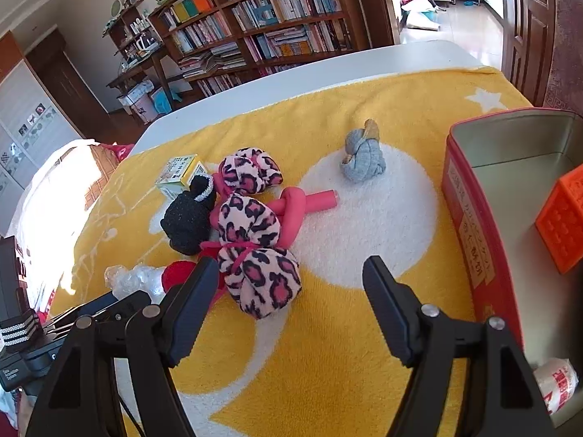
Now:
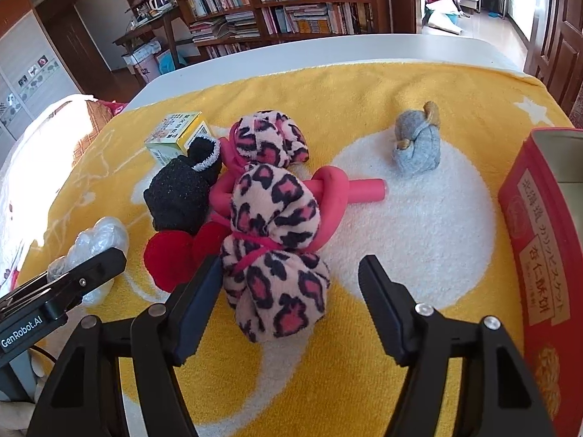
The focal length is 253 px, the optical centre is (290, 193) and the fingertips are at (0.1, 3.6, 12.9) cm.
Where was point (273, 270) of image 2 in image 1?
[260, 259]
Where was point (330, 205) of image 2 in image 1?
[291, 216]
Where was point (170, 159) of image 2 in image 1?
[177, 194]
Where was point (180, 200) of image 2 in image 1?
[188, 224]
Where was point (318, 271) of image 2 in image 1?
[289, 256]
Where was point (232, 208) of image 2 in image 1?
[220, 228]
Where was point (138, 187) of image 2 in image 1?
[153, 219]
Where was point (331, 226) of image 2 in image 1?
[293, 231]
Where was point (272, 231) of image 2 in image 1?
[251, 236]
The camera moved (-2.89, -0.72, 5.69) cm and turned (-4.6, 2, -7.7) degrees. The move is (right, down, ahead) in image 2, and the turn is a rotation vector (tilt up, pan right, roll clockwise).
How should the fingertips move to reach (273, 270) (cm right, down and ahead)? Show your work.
Same point in image 1: (260, 259)
Lens distortion: small
With the camera's turn undone = (260, 259) rotated by (4.6, -2, 7.7) degrees = (244, 233)
Shift in y = 233 - 270 = -37 px
Pixels from centre = 233 - 193 = 40 px
Depth = (focal length * move down - pixels from centre * move ahead) / shift = (253 * (-0.72) - 40 * 5.69) / (-37) = (-182.16 - 227.6) / (-37) = -409.76 / (-37) = 11.1 cm
Right of the camera = (x - centre x) * depth / focal length = (273 - 290) * 11.1 / 253 = -0.7 cm
Down from the camera = (y - centre y) * depth / focal length = (270 - 193) * 11.1 / 253 = 3.4 cm
Offset = (right, down, depth) - fingertips = (-0.7, 3.4, 11.1) - (0.1, 3.6, 12.9) = (-0.8, -0.2, -1.8) cm
Between the fingers? yes
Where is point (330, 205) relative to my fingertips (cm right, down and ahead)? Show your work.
Same point in image 1: (291, 216)
Lens distortion: small
With the camera's turn undone = (291, 216) rotated by (4.6, -2, 7.7) degrees = (280, 195)
Shift in x = 280 - 330 = -50 px
Pixels from centre = 280 - 290 = -10 px
Depth = (focal length * move right - pixels from centre * move ahead) / shift = (253 * (-2.89) - (-10) * 5.69) / (-50) = (-731.17 - (-56.9)) / (-50) = -674.27 / (-50) = 13.5 cm
Right of the camera = (x - centre x) * depth / focal length = (330 - 290) * 13.5 / 253 = 2.1 cm
Down from the camera = (y - centre y) * depth / focal length = (205 - 193) * 13.5 / 253 = 0.6 cm
Offset = (right, down, depth) - fingertips = (2.1, 0.6, 13.5) - (0.1, 3.6, 12.9) = (2.0, -3.0, 0.6) cm
Between the fingers? no
